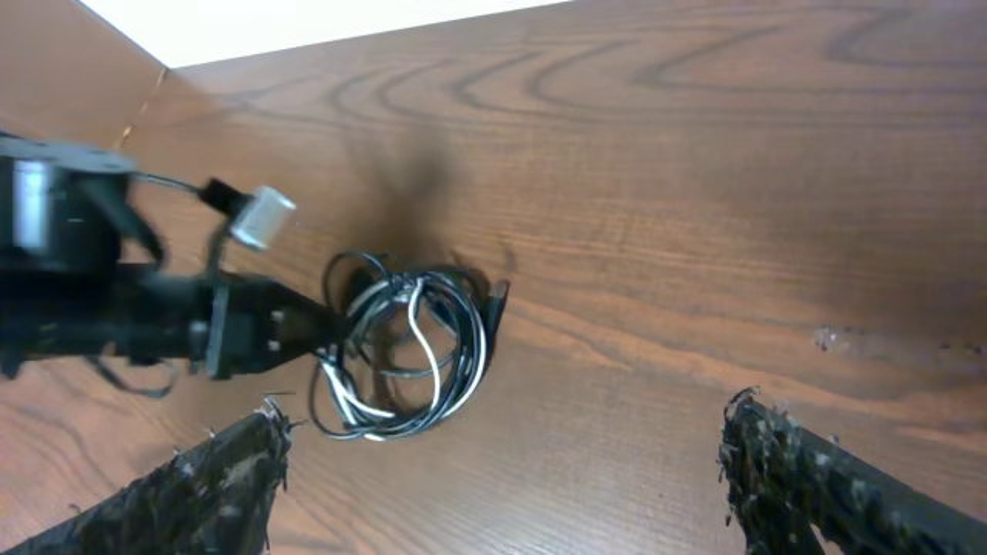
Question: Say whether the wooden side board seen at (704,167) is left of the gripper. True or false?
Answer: False.

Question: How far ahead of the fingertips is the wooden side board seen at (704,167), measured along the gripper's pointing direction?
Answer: Looks like 29.2 centimetres.

